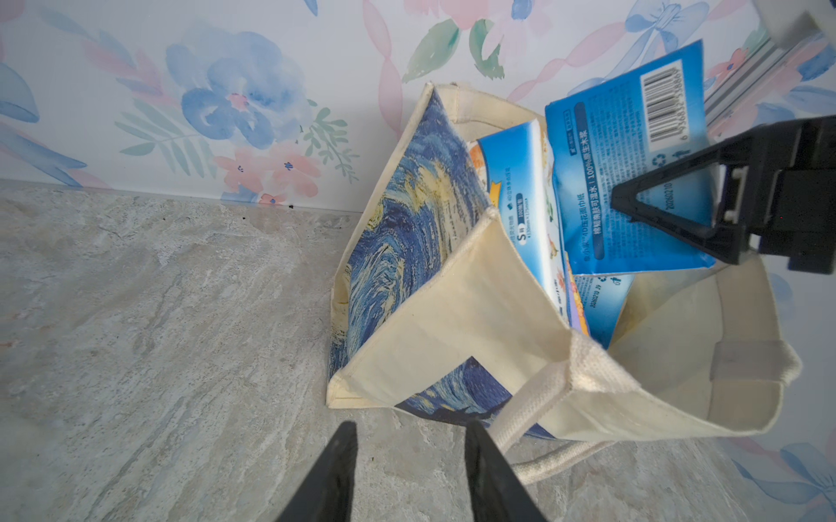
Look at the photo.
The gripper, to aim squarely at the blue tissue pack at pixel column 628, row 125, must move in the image up.
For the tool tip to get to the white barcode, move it 0.159 meters right, 0.100 meters up and 0.151 meters forward.
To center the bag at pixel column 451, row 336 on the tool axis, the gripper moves 0.025 meters right and 0.034 meters down.
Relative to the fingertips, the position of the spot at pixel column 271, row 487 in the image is lower.
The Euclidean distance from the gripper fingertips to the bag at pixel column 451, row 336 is 0.096 meters.
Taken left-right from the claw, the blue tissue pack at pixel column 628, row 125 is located 0.147 meters right.
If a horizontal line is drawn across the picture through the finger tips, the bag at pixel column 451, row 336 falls above it.
